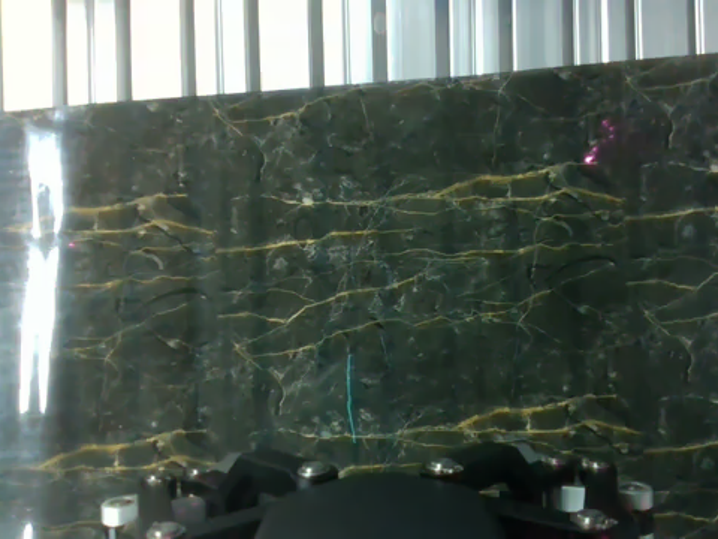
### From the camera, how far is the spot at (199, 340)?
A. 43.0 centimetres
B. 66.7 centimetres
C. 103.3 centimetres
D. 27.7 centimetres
A. 43.0 centimetres

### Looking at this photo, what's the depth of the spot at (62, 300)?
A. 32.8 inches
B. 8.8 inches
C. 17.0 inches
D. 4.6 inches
C. 17.0 inches

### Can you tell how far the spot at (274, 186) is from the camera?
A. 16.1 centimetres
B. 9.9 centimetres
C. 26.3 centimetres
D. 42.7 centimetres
D. 42.7 centimetres

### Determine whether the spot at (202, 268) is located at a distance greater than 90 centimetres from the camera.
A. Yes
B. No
B. No

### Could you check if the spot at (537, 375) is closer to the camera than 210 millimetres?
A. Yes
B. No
B. No

